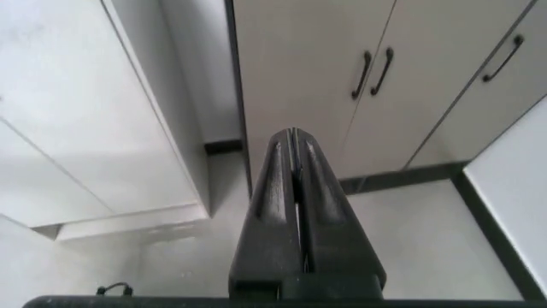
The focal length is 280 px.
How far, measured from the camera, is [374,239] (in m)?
1.023

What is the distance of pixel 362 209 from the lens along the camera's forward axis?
3.563ft

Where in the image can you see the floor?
(171, 248)
